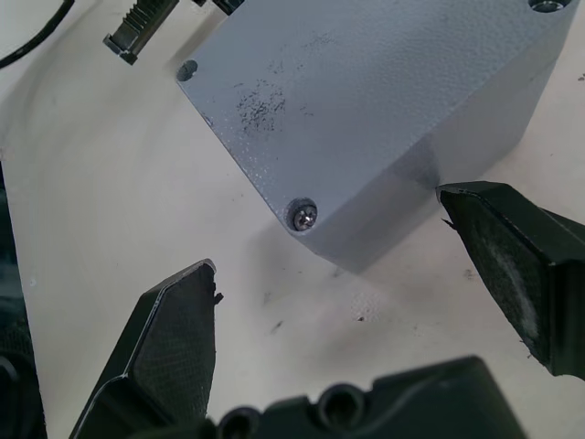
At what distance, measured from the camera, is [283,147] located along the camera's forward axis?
0.09 m

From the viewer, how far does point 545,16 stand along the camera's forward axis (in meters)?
0.07

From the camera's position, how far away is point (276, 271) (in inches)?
4.86

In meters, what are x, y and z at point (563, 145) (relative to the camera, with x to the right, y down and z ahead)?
(0.087, -0.023, 0.113)

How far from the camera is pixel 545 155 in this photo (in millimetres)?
113

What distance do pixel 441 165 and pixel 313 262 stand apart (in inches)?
2.05

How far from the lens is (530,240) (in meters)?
0.07

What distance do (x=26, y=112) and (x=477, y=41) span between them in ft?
0.69

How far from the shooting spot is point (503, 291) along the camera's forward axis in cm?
7.8

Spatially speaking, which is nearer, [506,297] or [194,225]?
[506,297]

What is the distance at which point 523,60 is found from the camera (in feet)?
0.24

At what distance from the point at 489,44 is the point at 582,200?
0.07m

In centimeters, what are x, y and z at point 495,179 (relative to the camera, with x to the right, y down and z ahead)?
(6.6, -1.2, 11.4)

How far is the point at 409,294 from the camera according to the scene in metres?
0.11

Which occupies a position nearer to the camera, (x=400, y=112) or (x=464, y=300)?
(x=400, y=112)

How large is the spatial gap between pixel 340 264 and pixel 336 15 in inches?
2.55

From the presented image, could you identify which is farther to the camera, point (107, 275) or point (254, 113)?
point (107, 275)
